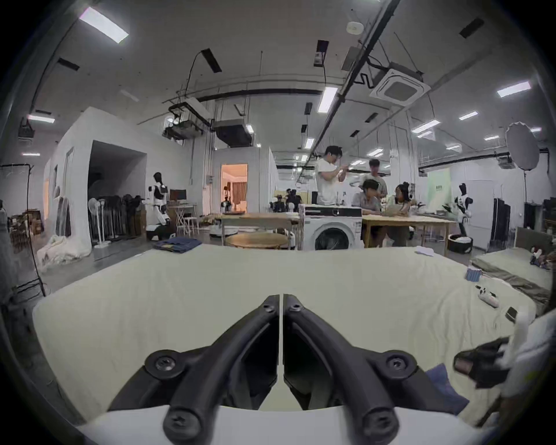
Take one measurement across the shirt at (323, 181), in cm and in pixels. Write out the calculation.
Physical size ~ 29.8 cm
Opposite edges: (316, 181), (338, 181)
Size in the image = 338 - 316 = 22 px
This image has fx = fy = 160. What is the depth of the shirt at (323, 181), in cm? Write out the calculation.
Depth = focal length * physical size / size in the image = 160 * 29.8 / 22 = 216.7 cm
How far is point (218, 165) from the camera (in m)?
6.147
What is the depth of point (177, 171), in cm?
492.5
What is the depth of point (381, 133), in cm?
585.5
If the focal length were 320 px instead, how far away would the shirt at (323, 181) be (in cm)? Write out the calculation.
Depth = focal length * physical size / size in the image = 320 * 29.8 / 22 = 433.5 cm
